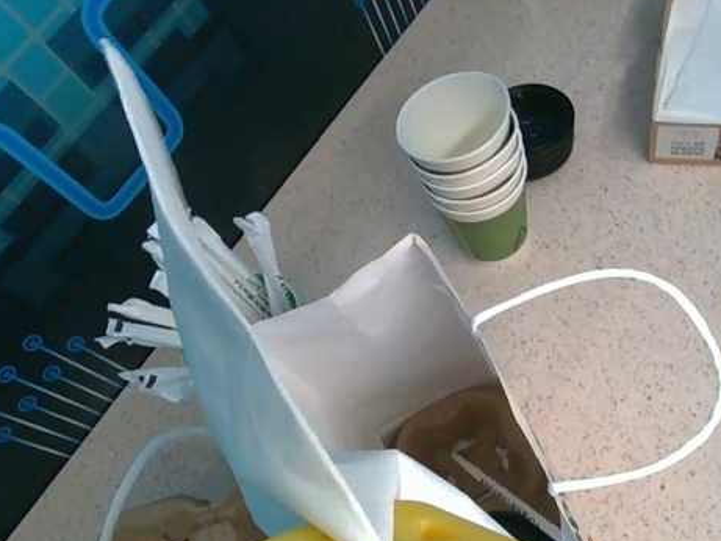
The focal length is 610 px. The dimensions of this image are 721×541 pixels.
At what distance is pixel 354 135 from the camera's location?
0.75m

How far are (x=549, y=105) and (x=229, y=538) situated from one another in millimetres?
489

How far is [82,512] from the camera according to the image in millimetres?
622

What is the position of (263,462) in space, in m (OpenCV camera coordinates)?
(-0.014, 0.028, 0.086)

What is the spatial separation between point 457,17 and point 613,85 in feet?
0.78

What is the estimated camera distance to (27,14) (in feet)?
1.62

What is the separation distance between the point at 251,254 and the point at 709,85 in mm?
502

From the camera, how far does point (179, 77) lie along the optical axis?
605 mm

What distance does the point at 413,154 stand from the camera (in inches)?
18.01

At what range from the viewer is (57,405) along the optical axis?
2.078 feet

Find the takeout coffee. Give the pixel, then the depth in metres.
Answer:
[474,440], 0.505 metres

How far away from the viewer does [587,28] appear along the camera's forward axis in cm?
69.8

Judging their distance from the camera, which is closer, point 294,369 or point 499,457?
point 294,369

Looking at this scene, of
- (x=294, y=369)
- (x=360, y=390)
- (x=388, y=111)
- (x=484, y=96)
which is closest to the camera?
(x=294, y=369)

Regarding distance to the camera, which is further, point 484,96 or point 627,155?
point 627,155

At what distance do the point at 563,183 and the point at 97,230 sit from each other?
1.507ft

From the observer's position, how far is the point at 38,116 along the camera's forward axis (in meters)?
0.53

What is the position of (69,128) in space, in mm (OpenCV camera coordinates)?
(-253, -123, 547)
